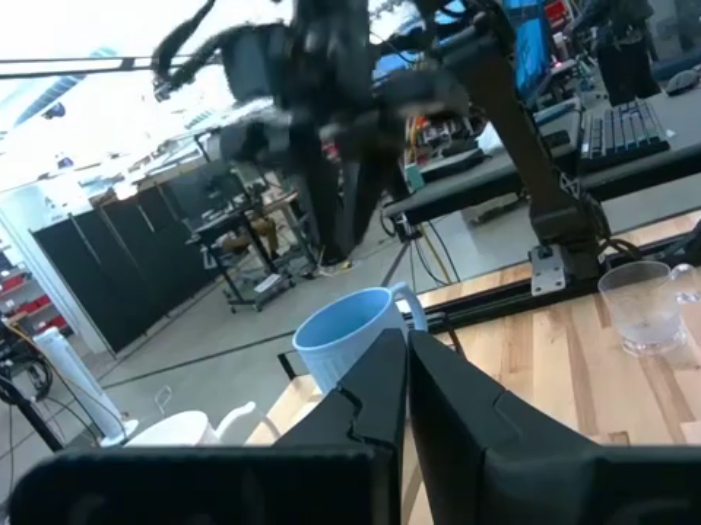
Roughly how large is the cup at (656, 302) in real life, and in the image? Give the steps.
True span ≈ 10.9 cm
Opposite edges: (640, 261), (673, 347)
Span in pixels = √((673 - 640)² + (347 - 261)²) = 92 px
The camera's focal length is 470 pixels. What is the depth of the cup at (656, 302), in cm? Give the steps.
Depth = focal length × true span / span in pixels = 470 × 10.9 / 92 = 55.7 cm
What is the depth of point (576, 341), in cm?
60.2
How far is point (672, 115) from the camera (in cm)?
109.5
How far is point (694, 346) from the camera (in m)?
0.501
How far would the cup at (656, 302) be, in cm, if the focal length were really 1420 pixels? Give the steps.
Depth = focal length × true span / span in pixels = 1420 × 10.9 / 92 = 168.2 cm
